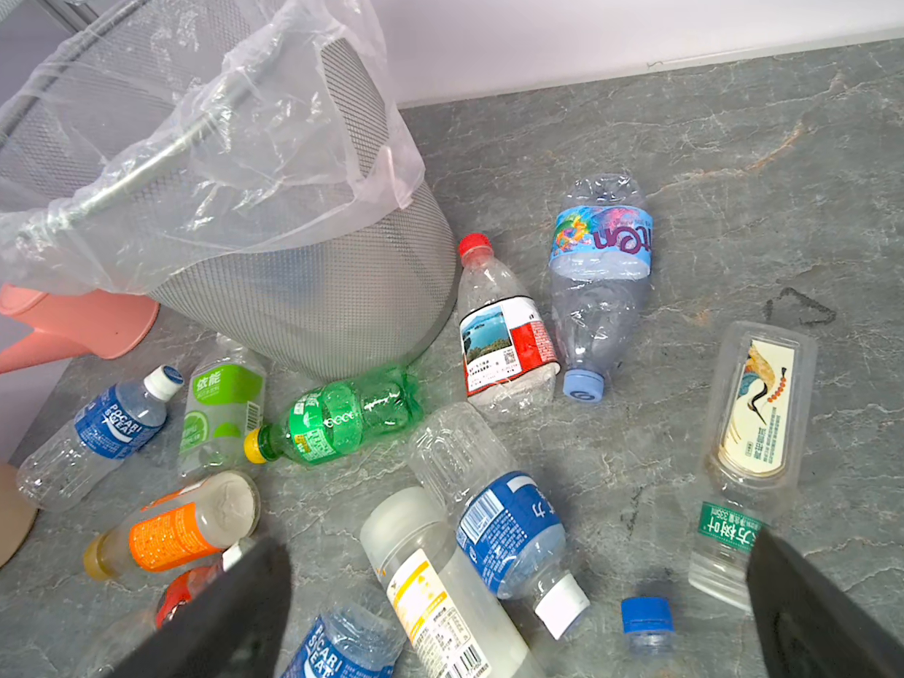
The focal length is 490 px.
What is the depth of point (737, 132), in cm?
50.0
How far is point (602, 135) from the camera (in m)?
0.556
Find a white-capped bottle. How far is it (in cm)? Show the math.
Position in the image: (484, 671)
Edges: (407, 635), (491, 594)
Size in the image = sqrt((491 - 407)^2 + (635 - 594)^2) = 93 px
Actual size ≈ 5.8 cm
Distance = focal length * actual size / size in the image = 490 * 5.8 / 93 = 30.6 cm
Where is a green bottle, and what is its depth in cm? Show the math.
Position in the image: (338, 416)
Edges: (245, 455), (417, 389)
Size in the image = sqrt((417 - 245)^2 + (455 - 389)^2) = 184 px
Actual size ≈ 16.5 cm
Distance = focal length * actual size / size in the image = 490 * 16.5 / 184 = 43.9 cm
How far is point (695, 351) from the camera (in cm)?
40.3
